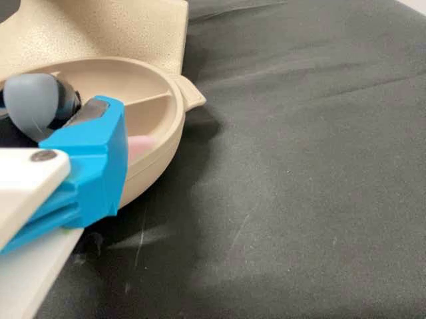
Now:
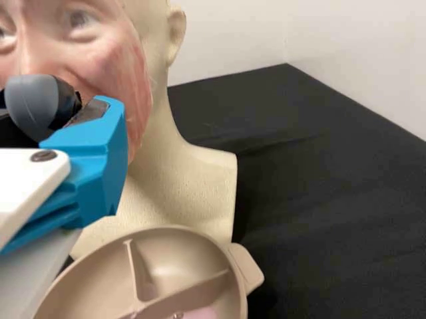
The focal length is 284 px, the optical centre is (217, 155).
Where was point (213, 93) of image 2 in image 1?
out of view
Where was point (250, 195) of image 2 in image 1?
[207, 53]
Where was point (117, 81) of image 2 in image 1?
out of view
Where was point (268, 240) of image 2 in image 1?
[221, 87]
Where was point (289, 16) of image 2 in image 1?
out of view
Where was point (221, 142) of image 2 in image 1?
hidden
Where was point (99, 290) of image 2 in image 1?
hidden
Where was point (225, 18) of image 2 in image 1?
out of view
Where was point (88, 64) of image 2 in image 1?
out of view
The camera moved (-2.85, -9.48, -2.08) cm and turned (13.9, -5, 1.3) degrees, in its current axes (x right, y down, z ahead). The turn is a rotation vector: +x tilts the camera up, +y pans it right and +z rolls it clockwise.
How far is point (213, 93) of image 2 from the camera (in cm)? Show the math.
In image 1: out of view, so can't triangulate
Depth by eye ≈ 82.5 cm
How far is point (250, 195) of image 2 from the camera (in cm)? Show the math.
In image 1: (207, 53)
Lens distortion: small
Without the rotation = (207, 53) rotated by (-13.9, 5, -1.3) degrees = (230, 126)
Parallax in y = 126 - 195 = -69 px
Pixels from centre = 126 - 155 = -29 px
Depth = (focal length · move down - pixels from centre · move ahead) / parallax = (284 · (-9.48) - (-29) · (-2.08)) / (-69) = (-2692.32 - 60.32) / (-69) = -2752.64 / (-69) = 39.9 cm
